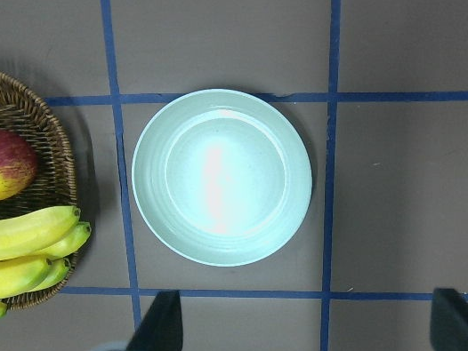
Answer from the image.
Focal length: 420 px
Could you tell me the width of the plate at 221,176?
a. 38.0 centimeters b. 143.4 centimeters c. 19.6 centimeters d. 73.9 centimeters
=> c. 19.6 centimeters
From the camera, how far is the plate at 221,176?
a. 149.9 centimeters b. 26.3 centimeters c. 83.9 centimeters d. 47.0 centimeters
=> d. 47.0 centimeters
